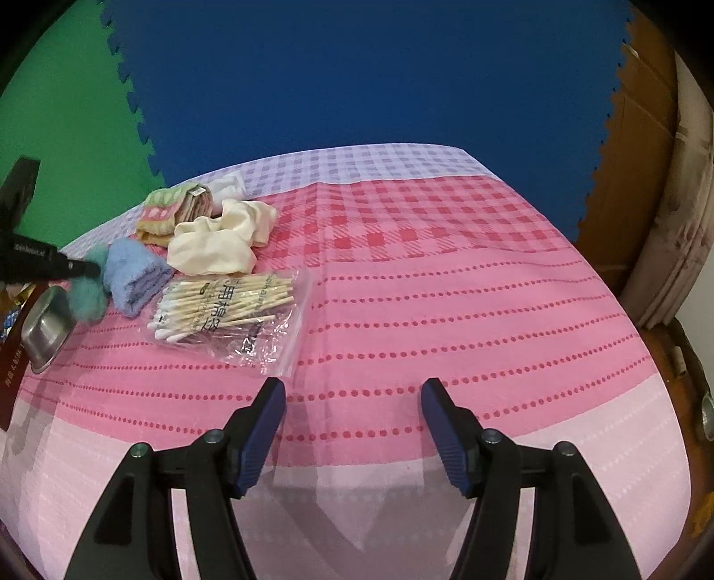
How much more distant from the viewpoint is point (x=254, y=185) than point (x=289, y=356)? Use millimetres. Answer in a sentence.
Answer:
I'd say 195 millimetres.
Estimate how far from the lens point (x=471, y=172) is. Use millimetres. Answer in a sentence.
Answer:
Its depth is about 295 millimetres.
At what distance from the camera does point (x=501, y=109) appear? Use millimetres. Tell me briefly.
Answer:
About 348 millimetres.
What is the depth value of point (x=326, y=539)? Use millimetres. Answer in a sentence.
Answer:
It's 76 millimetres away.
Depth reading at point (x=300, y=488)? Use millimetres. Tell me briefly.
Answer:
About 92 millimetres from the camera.
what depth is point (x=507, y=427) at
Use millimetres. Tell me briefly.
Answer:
99 millimetres or so.
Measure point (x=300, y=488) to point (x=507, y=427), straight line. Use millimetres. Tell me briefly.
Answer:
Best guess: 93 millimetres.
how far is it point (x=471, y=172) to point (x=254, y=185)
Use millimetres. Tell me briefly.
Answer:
Roughly 285 millimetres in a straight line.
